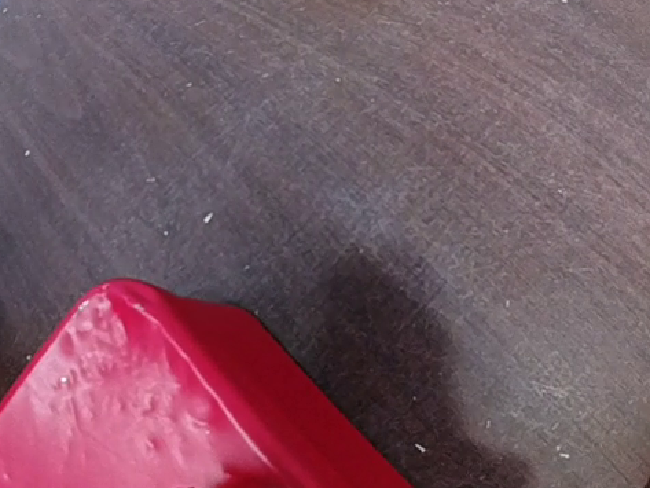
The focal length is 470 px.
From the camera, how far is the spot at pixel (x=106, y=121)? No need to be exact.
9 inches
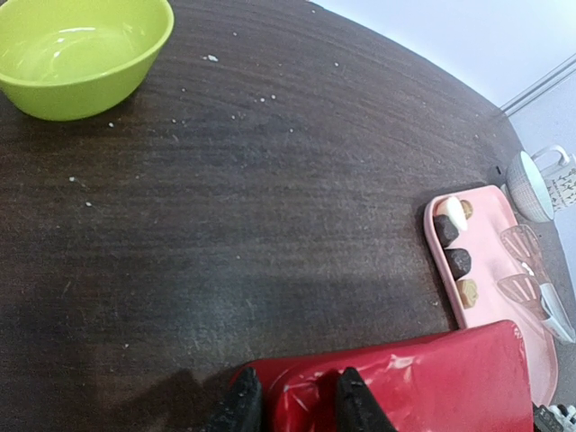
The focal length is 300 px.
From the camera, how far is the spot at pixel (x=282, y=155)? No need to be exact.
8 inches
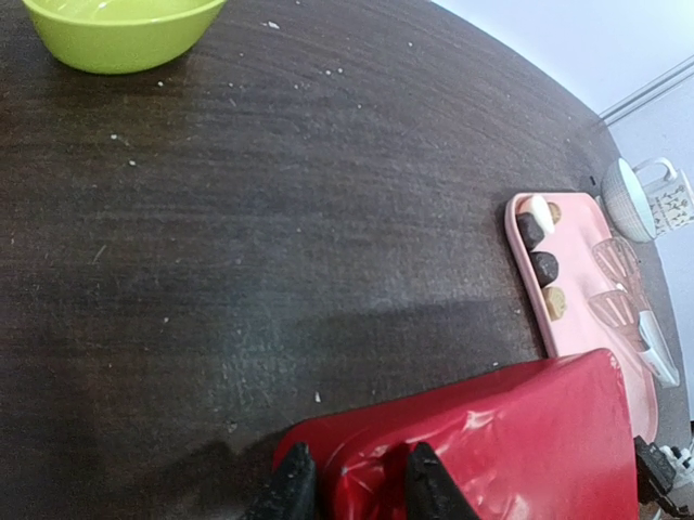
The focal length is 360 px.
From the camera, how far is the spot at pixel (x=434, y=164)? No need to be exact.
10 inches
